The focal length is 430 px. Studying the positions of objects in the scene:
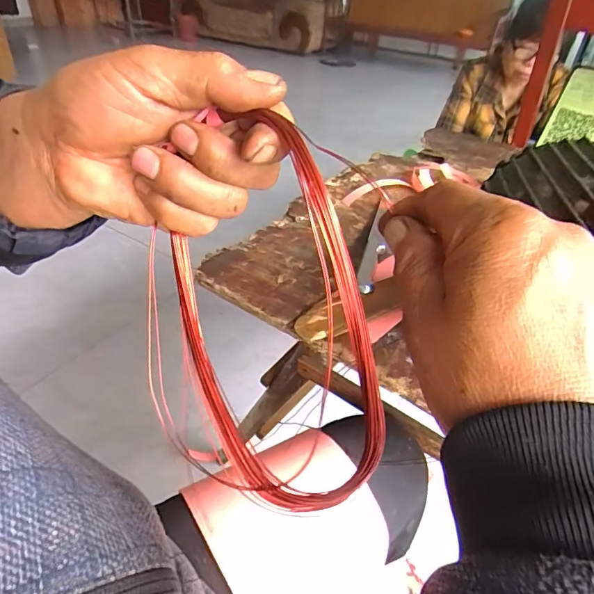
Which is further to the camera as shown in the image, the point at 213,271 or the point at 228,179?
the point at 213,271

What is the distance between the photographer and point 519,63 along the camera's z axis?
1235 millimetres

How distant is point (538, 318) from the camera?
0.134m

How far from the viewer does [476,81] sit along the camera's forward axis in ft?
4.472

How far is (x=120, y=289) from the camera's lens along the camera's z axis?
1.459 metres

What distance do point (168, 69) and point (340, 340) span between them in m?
0.306

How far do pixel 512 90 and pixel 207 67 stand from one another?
4.798 ft

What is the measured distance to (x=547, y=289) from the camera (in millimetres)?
136

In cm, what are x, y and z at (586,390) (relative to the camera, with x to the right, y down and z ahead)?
(8.6, 2.8, 12.8)

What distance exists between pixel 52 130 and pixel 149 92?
2.15 inches

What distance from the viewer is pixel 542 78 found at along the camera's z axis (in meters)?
0.820

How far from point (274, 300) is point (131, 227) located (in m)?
1.411

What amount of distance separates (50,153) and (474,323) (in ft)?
0.705

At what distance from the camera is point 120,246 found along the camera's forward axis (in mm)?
1613

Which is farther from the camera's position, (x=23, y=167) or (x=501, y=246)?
(x=23, y=167)

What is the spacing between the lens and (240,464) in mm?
234

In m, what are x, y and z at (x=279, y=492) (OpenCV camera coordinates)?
(-0.009, 0.103, 0.225)

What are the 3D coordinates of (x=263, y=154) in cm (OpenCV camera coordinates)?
(-1.5, -6.5, 19.5)

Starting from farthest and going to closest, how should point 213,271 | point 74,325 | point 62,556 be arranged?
point 74,325 > point 213,271 > point 62,556

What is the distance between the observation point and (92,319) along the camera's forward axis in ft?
4.484

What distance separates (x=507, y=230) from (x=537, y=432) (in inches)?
2.57

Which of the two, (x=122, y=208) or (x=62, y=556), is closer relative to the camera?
(x=62, y=556)

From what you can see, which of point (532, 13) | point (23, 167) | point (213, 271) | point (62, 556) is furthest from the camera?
point (532, 13)
